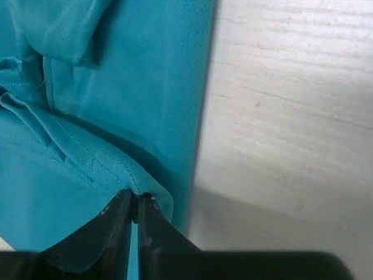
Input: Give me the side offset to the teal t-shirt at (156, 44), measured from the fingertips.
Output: Right 1.0 centimeters.
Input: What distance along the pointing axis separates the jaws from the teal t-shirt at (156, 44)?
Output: About 5.9 centimeters.
